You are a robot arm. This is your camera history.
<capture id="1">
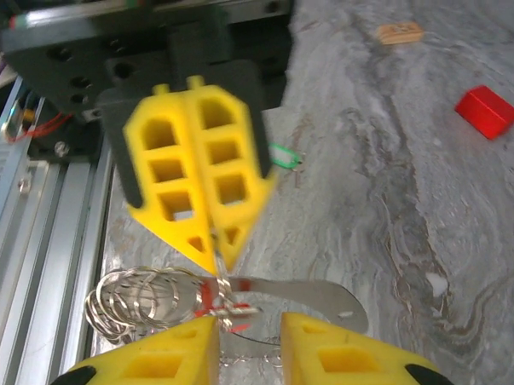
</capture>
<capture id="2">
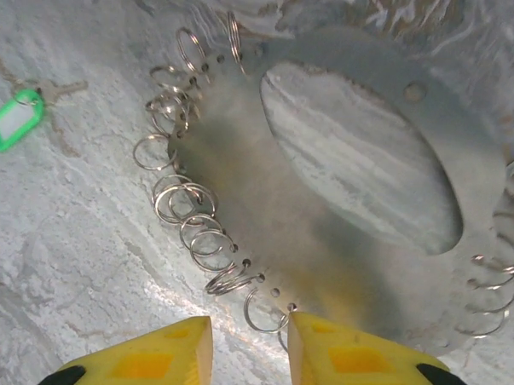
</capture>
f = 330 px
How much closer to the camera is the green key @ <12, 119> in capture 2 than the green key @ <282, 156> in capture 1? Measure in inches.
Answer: 6 inches
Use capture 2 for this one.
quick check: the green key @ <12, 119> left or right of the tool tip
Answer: left
